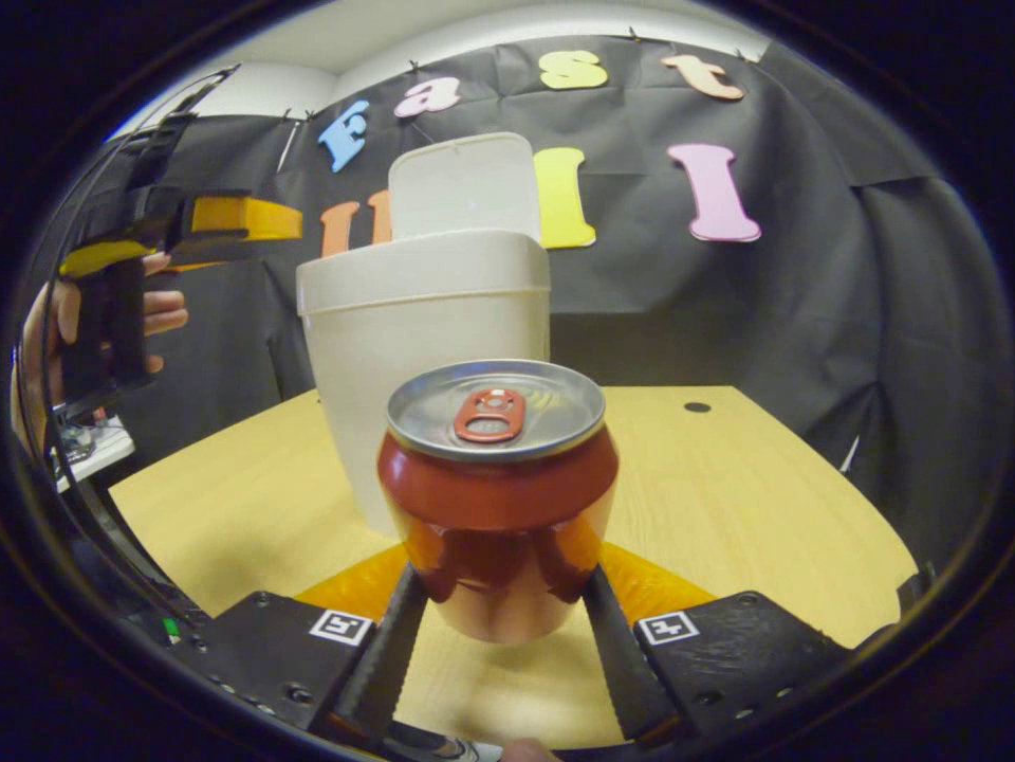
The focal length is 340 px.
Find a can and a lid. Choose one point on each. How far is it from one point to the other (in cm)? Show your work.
Can: pixel (498, 456), depth ~ 6.8 cm
Lid: pixel (488, 411), depth ~ 8.2 cm
Difference in the image plane ~ 1.0 cm
Depth difference = 8.2 - 6.8 = 1.4 cm
Straight-line distance = sqrt(difference in the image plane**2 + depth difference**2) = sqrt(1.0**2 + 1.4**2) = 1.7 cm
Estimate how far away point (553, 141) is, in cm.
59.3
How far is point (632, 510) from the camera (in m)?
0.319
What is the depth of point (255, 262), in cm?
87.1
